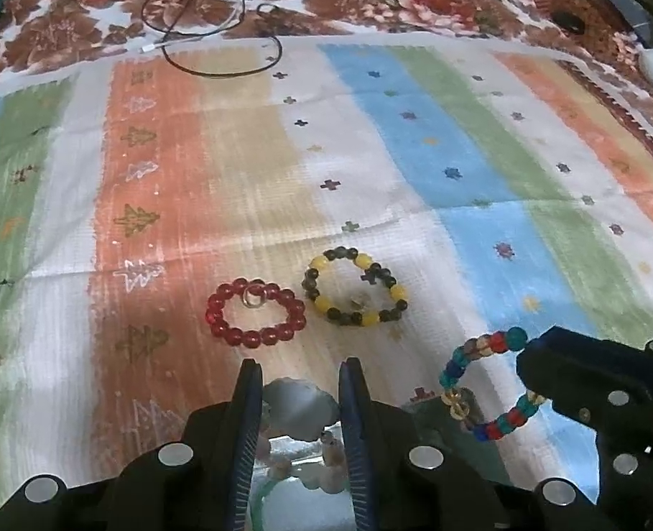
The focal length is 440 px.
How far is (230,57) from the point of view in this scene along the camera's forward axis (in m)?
0.589

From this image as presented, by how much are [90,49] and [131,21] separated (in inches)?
3.91

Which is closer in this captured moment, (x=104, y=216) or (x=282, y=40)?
(x=104, y=216)

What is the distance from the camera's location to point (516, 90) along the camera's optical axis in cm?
64.0

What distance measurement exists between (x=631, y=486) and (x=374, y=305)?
27.9cm

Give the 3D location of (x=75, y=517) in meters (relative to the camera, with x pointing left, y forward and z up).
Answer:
(0.044, 0.060, -0.045)

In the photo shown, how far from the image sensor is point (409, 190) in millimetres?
440

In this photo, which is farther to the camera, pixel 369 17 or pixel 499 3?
pixel 499 3

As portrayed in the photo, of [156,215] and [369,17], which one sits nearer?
[156,215]

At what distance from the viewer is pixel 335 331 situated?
0.335 meters

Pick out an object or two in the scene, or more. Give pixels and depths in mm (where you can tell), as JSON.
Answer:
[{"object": "striped cloth", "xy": [436, 167], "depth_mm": 472}, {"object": "pale shell-and-bead bracelet", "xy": [296, 414]}, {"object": "yellow-and-dark bead bracelet", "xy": [355, 287]}, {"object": "red bead bracelet", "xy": [256, 312]}]

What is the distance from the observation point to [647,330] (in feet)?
1.180

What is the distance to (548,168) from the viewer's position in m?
0.510

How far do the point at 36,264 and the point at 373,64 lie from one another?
1.766 feet

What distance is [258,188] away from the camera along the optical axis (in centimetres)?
42.2

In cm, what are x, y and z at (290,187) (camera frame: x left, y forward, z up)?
(3.5, 42.7, 7.7)

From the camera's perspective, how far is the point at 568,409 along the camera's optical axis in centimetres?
12.2

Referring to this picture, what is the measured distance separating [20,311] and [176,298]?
0.139 metres
